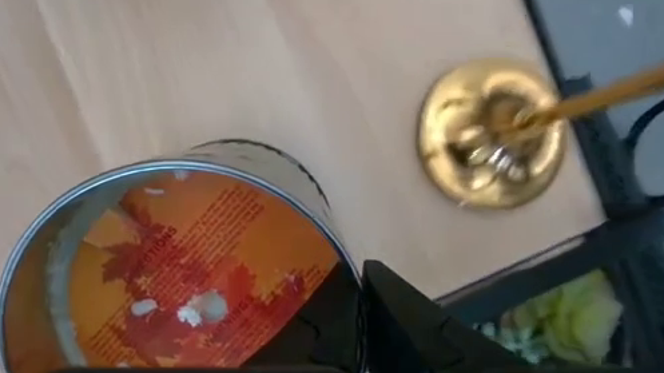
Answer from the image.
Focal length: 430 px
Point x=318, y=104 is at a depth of 187 mm.
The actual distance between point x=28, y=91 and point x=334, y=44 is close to 252 mm.
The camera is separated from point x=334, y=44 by 188 mm.
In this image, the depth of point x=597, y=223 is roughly 202 mm.
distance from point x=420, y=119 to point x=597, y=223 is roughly 97 mm
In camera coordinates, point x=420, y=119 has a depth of 190 mm.
